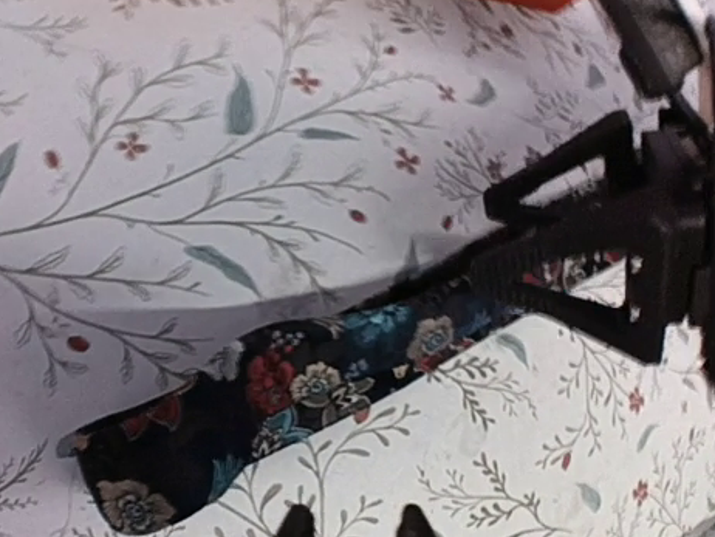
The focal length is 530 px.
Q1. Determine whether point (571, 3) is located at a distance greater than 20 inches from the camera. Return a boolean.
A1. false

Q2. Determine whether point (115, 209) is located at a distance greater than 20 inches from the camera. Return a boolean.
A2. false

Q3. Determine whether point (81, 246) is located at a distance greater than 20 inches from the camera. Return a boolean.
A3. false

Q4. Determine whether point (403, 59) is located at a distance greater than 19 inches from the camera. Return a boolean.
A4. false

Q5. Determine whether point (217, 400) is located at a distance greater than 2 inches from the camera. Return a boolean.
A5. true

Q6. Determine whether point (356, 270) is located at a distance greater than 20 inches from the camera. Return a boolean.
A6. false

